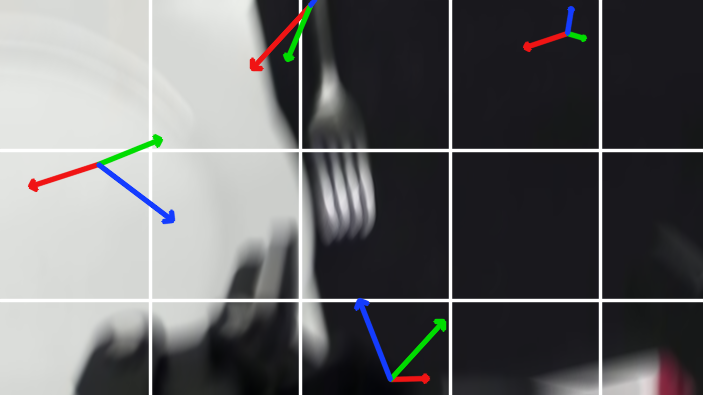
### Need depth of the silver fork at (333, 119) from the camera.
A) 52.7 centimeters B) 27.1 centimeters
B

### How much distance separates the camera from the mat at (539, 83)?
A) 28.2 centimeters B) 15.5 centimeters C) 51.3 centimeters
A

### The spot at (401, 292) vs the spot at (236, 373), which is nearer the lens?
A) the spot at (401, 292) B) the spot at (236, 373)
B

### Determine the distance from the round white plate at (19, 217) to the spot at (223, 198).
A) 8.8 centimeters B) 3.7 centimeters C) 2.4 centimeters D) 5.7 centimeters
A

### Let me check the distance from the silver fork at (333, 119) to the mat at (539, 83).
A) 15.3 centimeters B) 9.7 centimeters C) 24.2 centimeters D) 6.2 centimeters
B

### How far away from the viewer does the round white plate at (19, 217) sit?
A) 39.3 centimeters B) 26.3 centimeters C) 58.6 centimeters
B

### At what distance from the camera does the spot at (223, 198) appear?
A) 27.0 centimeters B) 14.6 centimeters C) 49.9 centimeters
A

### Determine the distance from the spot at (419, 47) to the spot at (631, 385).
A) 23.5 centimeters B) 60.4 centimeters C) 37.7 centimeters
A

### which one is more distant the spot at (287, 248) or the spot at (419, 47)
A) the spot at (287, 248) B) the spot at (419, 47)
B

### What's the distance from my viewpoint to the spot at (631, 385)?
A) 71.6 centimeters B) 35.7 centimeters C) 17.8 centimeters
B

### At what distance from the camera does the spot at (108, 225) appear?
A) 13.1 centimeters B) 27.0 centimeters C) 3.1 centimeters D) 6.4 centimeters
B

